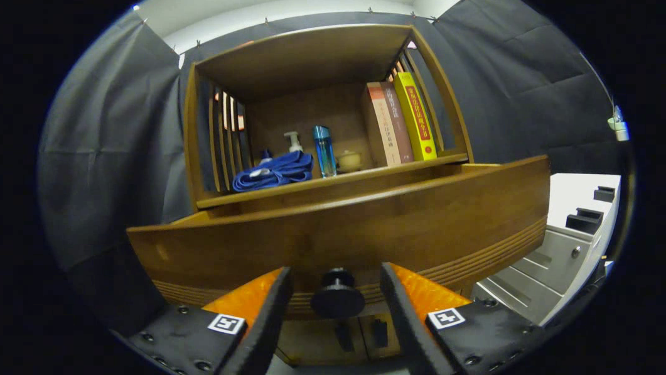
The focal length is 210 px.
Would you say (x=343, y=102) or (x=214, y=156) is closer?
(x=214, y=156)

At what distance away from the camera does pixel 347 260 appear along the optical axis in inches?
6.71

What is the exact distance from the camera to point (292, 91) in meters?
0.72

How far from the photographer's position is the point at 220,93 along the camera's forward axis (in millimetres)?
534

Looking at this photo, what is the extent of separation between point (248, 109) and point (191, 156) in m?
0.46

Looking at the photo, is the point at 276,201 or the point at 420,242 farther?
the point at 276,201

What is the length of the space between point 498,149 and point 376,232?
4.623ft

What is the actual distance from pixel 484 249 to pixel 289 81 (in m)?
0.76

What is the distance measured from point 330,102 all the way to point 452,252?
73.5 cm

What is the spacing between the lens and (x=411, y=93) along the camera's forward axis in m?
0.48

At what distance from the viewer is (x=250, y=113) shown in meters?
0.74

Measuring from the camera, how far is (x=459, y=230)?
0.17 meters

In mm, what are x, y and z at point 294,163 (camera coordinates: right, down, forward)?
(-100, -72, 518)

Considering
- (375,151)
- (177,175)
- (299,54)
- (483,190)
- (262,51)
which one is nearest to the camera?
(483,190)

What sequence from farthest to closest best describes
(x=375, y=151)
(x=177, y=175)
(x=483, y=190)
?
(x=177, y=175), (x=375, y=151), (x=483, y=190)

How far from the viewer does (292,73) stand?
576 millimetres

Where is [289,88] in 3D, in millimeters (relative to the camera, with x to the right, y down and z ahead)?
(-164, -431, 689)

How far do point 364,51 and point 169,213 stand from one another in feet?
4.20

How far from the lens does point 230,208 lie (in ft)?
1.36

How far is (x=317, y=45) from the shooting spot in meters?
0.44

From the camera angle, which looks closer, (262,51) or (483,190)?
(483,190)

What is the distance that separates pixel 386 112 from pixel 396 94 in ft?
0.26

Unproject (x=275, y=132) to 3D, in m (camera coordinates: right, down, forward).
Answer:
(-0.221, -0.244, 0.743)
